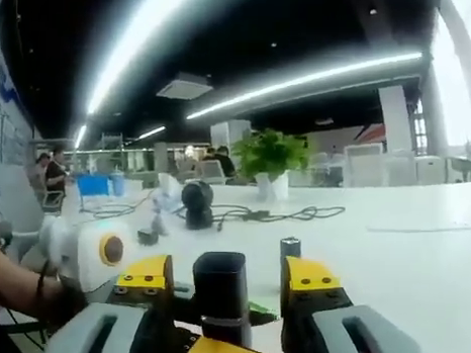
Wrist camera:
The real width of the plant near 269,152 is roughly 19.5 centimetres.
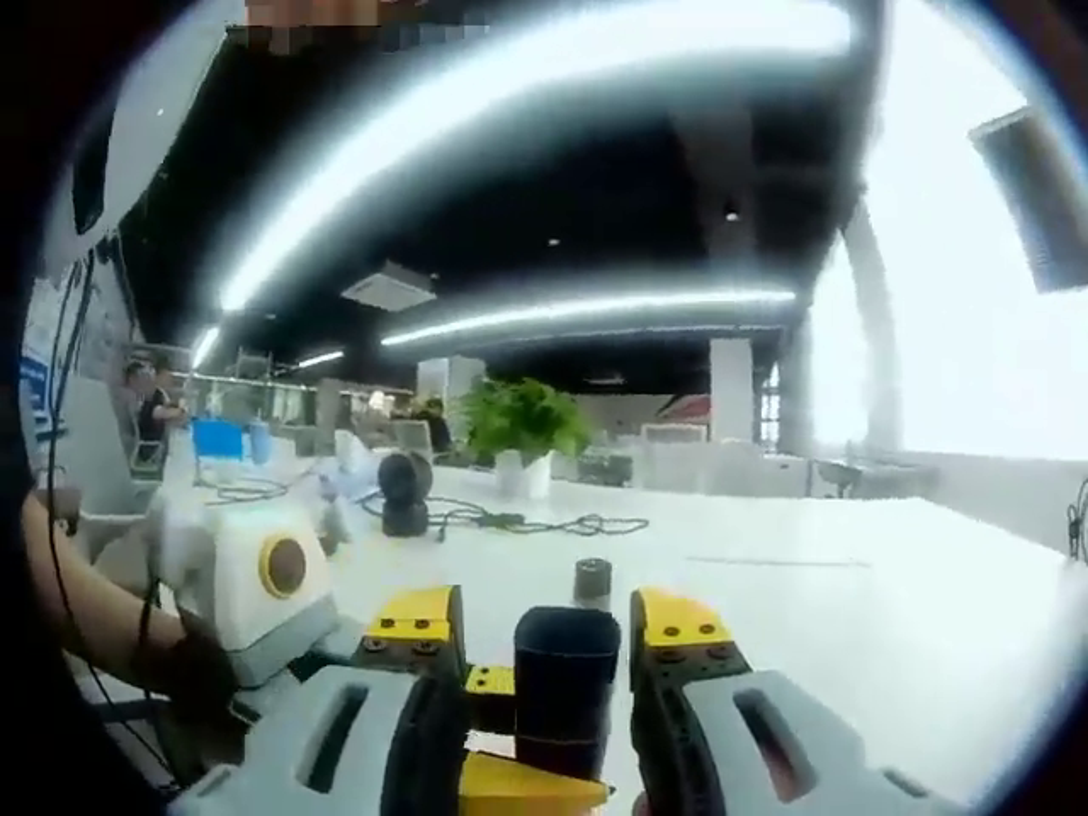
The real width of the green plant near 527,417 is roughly 21.0 centimetres.
